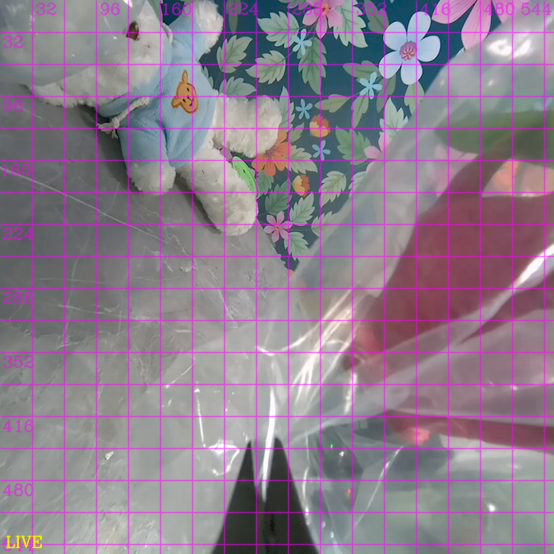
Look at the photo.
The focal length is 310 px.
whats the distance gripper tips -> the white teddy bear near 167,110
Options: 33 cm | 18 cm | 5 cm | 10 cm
33 cm
